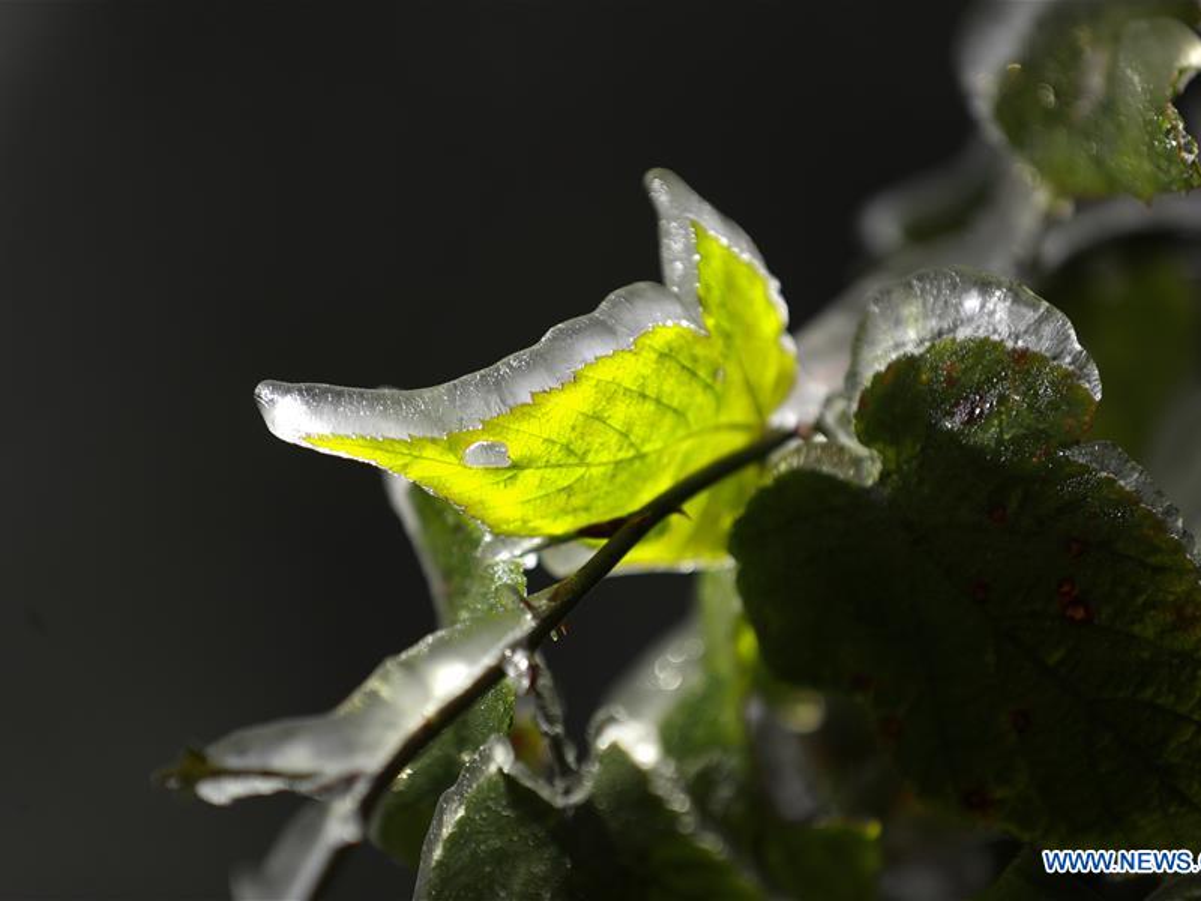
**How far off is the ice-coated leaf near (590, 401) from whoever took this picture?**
about 20.3 centimeters

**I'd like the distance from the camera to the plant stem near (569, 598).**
about 20.3 centimeters

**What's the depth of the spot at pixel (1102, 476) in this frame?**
about 20.2 centimeters

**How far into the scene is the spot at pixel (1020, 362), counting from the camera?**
about 20.2 centimeters

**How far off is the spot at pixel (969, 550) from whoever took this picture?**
about 20.9 centimeters

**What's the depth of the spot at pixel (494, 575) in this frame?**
about 21.0 centimeters

